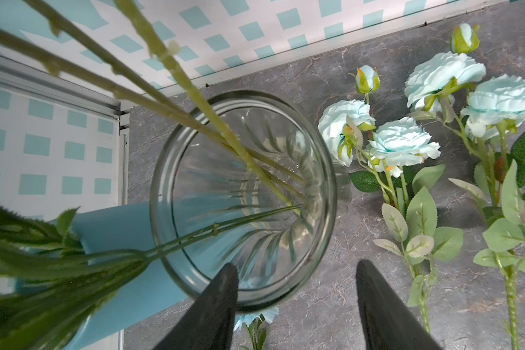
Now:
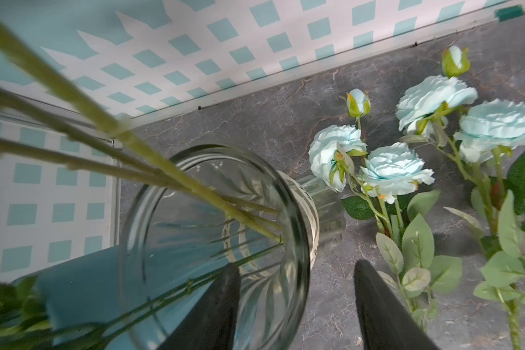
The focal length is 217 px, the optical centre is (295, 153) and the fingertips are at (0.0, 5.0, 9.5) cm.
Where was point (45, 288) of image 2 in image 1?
[79, 229]
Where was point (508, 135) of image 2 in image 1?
[515, 108]
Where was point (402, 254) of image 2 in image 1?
[407, 223]
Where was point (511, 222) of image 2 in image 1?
[514, 190]
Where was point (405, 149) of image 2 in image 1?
[413, 124]
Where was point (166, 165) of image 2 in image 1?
[202, 104]
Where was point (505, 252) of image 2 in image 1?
[506, 219]
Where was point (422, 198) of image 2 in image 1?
[427, 172]
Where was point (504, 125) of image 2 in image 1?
[512, 98]
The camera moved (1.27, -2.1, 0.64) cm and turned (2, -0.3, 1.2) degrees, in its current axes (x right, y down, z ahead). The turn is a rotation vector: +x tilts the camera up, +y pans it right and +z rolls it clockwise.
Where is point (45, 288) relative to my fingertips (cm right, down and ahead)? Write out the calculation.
Same point in image 1: (79, 229)
Lens distortion: small
Corrected for the turn = (79, 229) rotated by (-2, 0.3, -1.2) degrees = (80, 242)
Disparity in y = 242 - 288 = -46 px
Pixels from centre = 242 - 153 = 89 px
Depth = (focal length * move down - pixels from centre * move ahead) / disparity = (217 * (-2.1) - 89 * 0.64) / (-46) = (-455.7 - 56.96) / (-46) = -512.66 / (-46) = 11.1 cm
Right of the camera ~ -12.8 cm
Down from the camera ~ 6.5 cm
From the fingertips = (right, down, depth) - fingertips = (-12.8, 6.5, 11.1) - (0.0, 5.0, 9.5) = (-12.8, 1.5, 1.6) cm
Would closing now pinch that exact spot? no
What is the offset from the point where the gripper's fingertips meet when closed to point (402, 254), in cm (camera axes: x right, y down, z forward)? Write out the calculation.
Same point in image 1: (407, 223)
Lens distortion: small, but non-square pixels can throw off triangulation
Depth by eye ~ 23.2 cm
Right of the camera ~ 11.4 cm
Down from the camera ~ 10.1 cm
From the fingertips = (right, down, depth) - fingertips = (11.4, 10.1, 23.2) - (0.0, 5.0, 9.5) = (11.4, 5.1, 13.7) cm
Would closing now pinch that exact spot? no
